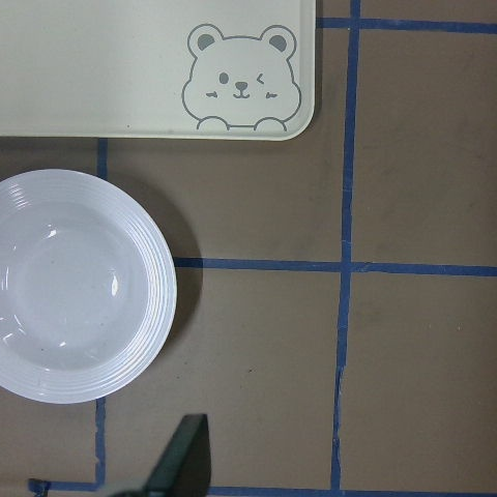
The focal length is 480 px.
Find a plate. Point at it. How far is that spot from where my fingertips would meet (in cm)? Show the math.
Where the fingertips would meet: pixel (353, 425), depth ≈ 16.0 cm
Plate: pixel (71, 286), depth ≈ 47.8 cm
Ahead = object depth - fingertip depth = 47.8 - 16.0 = 31.8 cm
Right of the fingertips ≈ -26.0 cm
Down from the fingertips ≈ -1.9 cm
Total distance = sqrt(ahead^2 + right^2 + down^2) = sqrt(31.8^2 + (-26.0)^2 + (-1.9)^2) = 41.1 cm
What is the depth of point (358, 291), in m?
0.49
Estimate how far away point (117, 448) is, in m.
0.50
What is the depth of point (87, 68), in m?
0.47
